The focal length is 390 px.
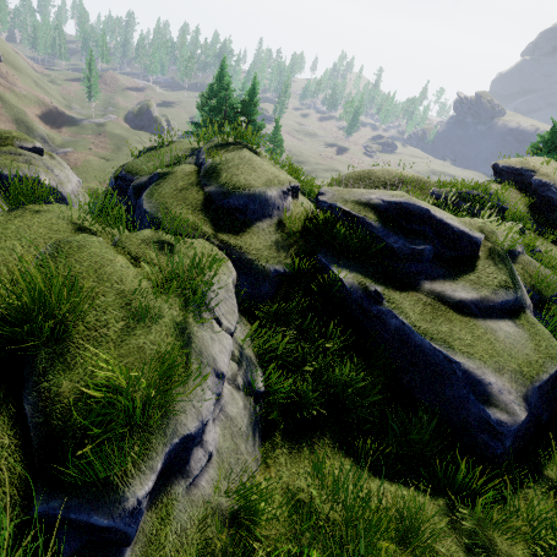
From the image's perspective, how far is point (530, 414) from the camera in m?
6.77

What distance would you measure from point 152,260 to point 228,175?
3.85 metres

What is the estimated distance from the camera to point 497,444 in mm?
6138

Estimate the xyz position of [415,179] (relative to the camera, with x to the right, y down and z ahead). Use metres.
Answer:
(5.63, -4.20, 17.01)

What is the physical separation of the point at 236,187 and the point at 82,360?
219 inches

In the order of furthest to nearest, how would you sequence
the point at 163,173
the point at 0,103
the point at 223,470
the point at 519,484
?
the point at 0,103, the point at 163,173, the point at 519,484, the point at 223,470

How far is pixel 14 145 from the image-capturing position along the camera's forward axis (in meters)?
18.2

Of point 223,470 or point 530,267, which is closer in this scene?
point 223,470

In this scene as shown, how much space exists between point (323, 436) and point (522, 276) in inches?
286

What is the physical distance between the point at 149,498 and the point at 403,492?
3639 mm

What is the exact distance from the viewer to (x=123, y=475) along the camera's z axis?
3198 millimetres

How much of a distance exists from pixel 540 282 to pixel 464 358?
18.9ft

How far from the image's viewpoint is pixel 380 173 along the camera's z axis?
58.6 ft

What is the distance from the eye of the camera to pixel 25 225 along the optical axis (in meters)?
5.50

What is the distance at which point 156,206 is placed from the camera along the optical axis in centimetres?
792

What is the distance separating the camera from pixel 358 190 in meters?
9.50

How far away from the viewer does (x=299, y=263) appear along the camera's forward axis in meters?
8.61

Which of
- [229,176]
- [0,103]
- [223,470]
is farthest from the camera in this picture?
[0,103]

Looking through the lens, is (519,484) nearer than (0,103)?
Yes

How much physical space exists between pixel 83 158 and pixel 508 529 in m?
68.6

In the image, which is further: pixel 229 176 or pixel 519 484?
pixel 229 176

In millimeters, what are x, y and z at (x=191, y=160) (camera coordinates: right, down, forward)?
(-2419, -3233, 10410)

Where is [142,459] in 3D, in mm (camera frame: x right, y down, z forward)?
(-1228, 1609, 3438)
